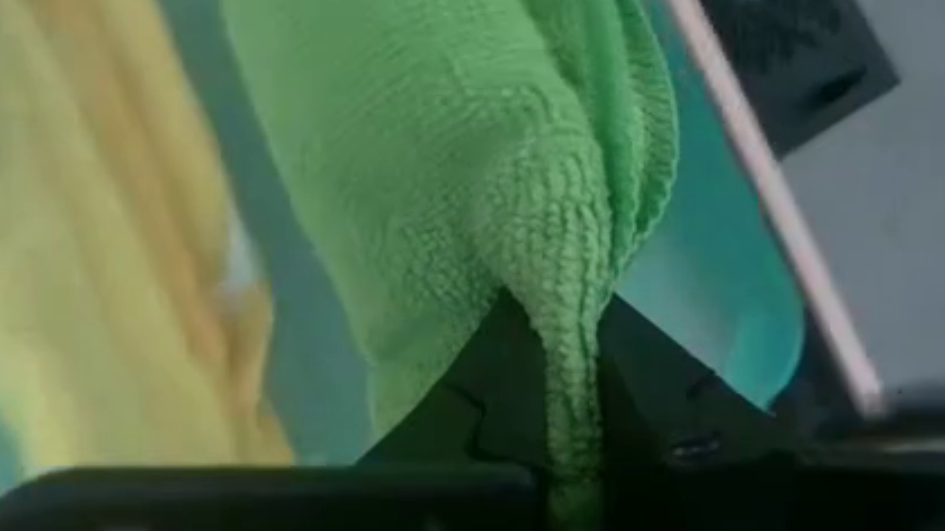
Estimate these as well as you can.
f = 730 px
(1) how far r the fingers from the yellow towel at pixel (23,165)
[metres] A rough figure will do.
Solution: 0.14
